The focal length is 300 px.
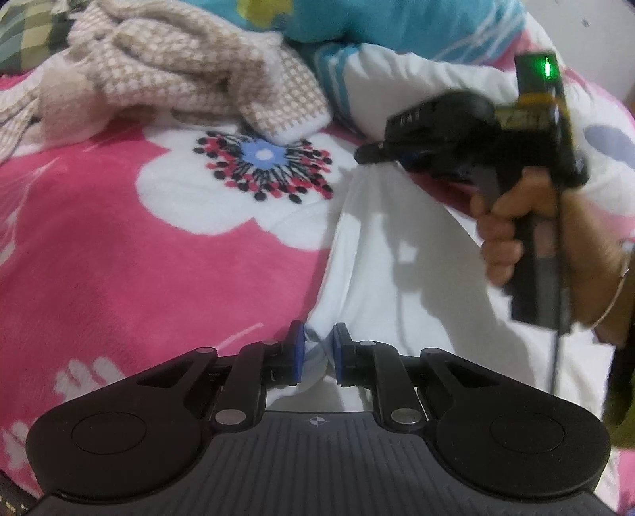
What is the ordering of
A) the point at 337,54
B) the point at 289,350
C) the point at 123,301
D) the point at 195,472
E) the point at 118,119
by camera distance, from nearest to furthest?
the point at 195,472 < the point at 289,350 < the point at 123,301 < the point at 118,119 < the point at 337,54

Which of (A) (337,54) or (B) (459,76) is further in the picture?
(A) (337,54)

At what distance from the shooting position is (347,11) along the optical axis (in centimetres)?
28.2

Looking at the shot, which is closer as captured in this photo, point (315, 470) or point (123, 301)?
point (315, 470)

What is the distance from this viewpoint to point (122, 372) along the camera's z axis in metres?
0.13

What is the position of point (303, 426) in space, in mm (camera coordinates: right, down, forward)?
(-4, 36, 59)

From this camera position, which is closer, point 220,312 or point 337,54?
point 220,312

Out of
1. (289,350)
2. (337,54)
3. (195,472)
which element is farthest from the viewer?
(337,54)

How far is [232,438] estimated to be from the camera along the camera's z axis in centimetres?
5.3

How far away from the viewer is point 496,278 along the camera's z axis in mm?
161

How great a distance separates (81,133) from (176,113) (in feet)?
0.38

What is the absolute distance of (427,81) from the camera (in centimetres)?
27.1

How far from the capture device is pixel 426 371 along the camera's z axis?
8.4 cm

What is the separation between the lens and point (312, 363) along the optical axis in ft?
0.48

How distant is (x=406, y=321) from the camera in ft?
0.64

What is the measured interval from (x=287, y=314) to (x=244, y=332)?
3.4 cm

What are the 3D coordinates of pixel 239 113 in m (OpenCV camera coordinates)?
(-0.096, -0.182, 0.320)

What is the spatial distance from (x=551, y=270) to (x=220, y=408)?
0.17m

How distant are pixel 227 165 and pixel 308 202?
92mm

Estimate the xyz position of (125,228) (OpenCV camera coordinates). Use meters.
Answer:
(-0.148, -0.027, 0.192)

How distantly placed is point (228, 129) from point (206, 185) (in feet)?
0.35

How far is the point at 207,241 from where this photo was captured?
0.22m

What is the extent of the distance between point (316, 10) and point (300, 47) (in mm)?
80
